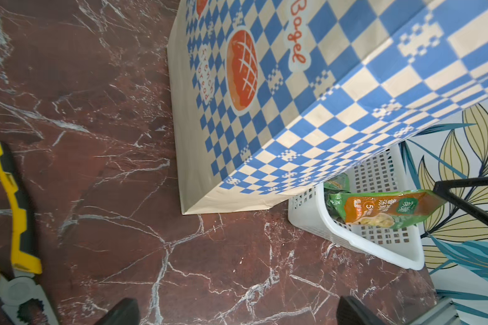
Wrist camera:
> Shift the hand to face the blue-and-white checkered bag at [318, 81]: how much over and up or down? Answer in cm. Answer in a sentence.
In the wrist camera view, aligning the jaws with the blue-and-white checkered bag at [318, 81] takes a move of 4.1 cm to the right and 8.5 cm up.
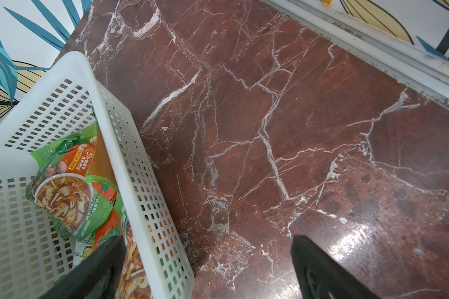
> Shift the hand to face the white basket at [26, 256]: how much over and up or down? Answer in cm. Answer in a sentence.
In the wrist camera view, aligning the jaws with the white basket at [26, 256] takes a move of 26.9 cm to the left and 16.9 cm down.
